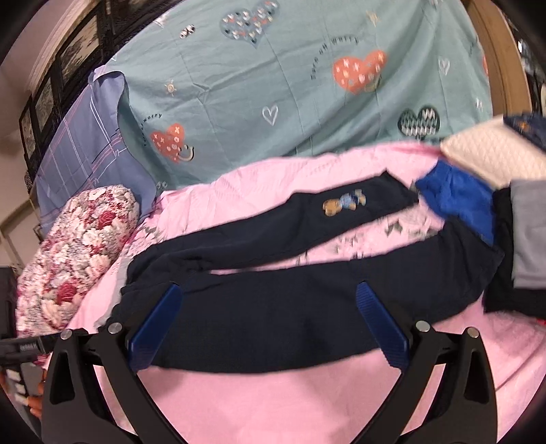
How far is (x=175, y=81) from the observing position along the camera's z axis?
466 mm

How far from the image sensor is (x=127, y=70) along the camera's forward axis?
0.441 metres

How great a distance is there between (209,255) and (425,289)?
0.324 meters

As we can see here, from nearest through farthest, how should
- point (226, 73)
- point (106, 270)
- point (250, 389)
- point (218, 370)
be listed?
point (250, 389), point (218, 370), point (226, 73), point (106, 270)

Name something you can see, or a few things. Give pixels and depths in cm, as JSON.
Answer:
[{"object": "pants", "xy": [273, 324], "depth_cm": 23.1}, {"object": "teal heart-print sheet", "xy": [290, 85], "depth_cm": 44.5}, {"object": "blanket", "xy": [273, 403], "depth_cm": 15.0}]

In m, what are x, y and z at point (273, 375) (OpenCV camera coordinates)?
(0.003, 0.160, 0.178)

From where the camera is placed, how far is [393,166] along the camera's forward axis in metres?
0.410

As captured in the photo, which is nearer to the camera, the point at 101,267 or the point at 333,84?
the point at 333,84

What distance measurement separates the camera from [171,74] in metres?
0.454

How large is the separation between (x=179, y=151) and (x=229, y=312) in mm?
540

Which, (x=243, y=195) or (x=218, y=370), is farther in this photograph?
(x=243, y=195)

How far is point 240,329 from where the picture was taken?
23.8cm

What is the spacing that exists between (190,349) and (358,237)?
0.294 m

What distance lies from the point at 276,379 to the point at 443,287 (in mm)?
217

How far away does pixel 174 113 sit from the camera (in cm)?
52.4

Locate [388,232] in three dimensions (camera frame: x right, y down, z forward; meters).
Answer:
(0.183, 0.015, 0.291)

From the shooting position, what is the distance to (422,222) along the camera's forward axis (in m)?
0.278

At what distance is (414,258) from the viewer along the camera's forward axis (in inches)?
9.01
